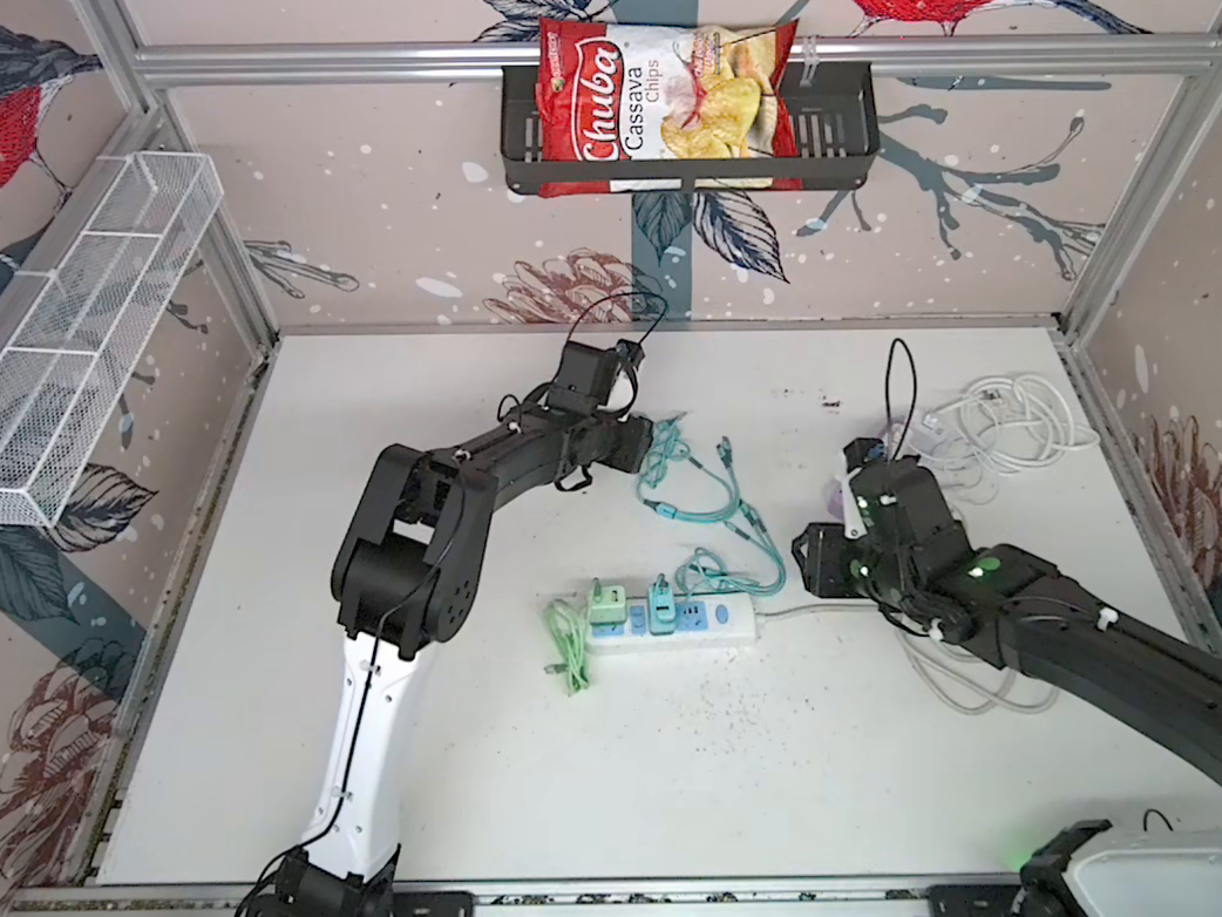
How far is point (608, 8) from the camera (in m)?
0.961
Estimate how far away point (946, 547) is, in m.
0.669
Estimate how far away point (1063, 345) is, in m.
1.264
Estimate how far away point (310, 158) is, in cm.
108.8
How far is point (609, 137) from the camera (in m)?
0.910
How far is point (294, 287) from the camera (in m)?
1.242
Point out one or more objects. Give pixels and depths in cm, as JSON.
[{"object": "white blue power strip", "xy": [693, 617], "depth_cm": 91.7}, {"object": "teal charger adapter", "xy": [662, 598], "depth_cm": 88.1}, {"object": "green charger adapter", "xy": [609, 603], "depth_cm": 88.1}, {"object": "red cassava chips bag", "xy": [626, 110], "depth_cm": 90.9}, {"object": "green charging cable", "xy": [571, 633], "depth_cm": 90.6}]
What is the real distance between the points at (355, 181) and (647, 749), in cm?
78.0
